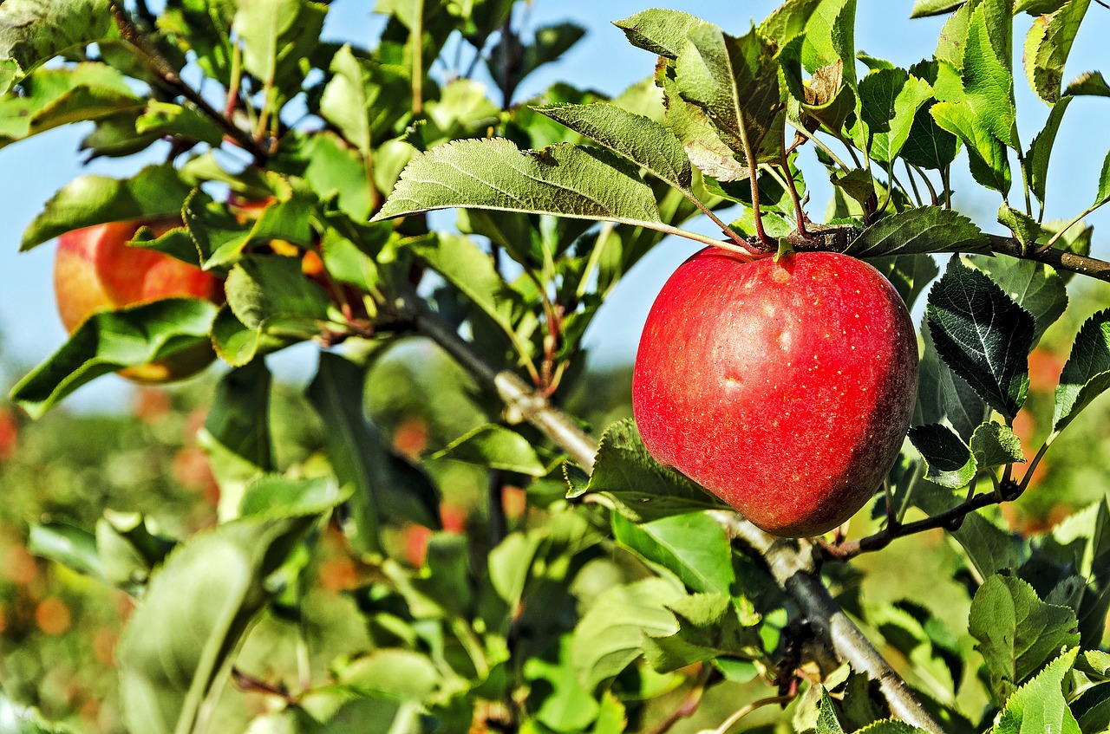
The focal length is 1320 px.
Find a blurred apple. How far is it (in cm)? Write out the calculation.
Position in the image: (127, 284)
Edges: (62, 235), (214, 355)
Size in pixels = sqrt((214 - 62)**2 + (355 - 235)**2) = 194 px
Actual size ~ 8.5 cm
Distance from the camera = focal length * actual size / size in pixels = 1320 * 8.5 / 194 = 57.8 cm
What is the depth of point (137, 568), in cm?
52.4
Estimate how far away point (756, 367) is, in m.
0.34
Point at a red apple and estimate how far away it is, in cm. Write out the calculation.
Position in the image: (777, 383)
Edges: (662, 292), (888, 469)
Size in pixels = sqrt((888 - 662)**2 + (469 - 292)**2) = 287 px
Actual size ~ 7.5 cm
Distance from the camera = focal length * actual size / size in pixels = 1320 * 7.5 / 287 = 34.5 cm
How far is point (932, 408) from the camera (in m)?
0.42
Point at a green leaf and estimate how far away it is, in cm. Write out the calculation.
Position in the image: (524, 182)
Edges: (402, 178), (650, 189)
Size in pixels = sqrt((650 - 402)**2 + (189 - 178)**2) = 248 px
Actual size ~ 6.7 cm
Distance from the camera = focal length * actual size / size in pixels = 1320 * 6.7 / 248 = 35.7 cm
